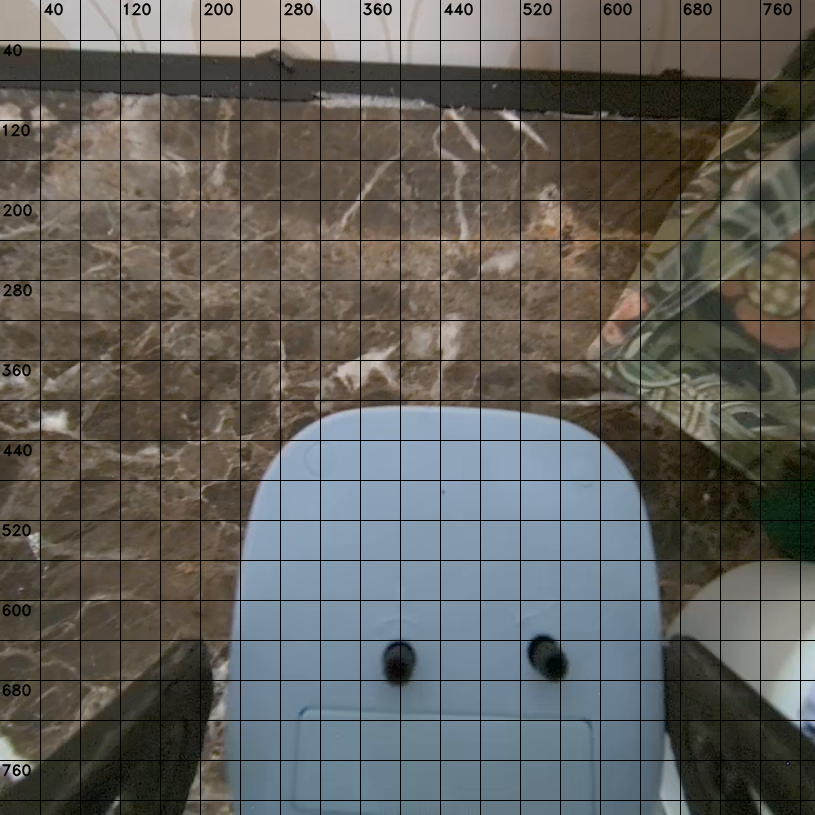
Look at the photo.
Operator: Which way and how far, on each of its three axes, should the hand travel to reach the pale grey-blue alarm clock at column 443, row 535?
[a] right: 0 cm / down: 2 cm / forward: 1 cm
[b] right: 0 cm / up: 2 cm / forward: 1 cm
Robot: [b] right: 0 cm / up: 2 cm / forward: 1 cm
